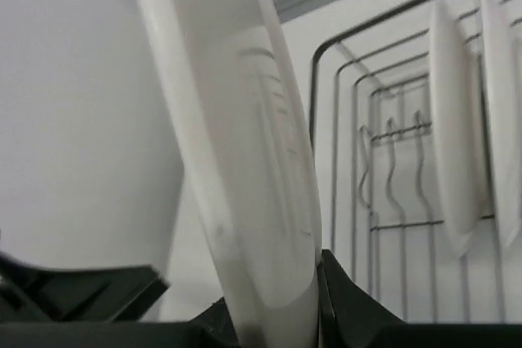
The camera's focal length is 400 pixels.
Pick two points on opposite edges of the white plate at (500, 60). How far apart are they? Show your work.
Physical size ≈ 15.6 cm
Edges: (498, 2), (511, 242)
Size in pixels = √((511 − 498)² + (242 − 2)²) = 240 px
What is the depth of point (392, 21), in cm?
51.8
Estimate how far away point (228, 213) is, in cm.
6.6
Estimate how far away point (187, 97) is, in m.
0.062
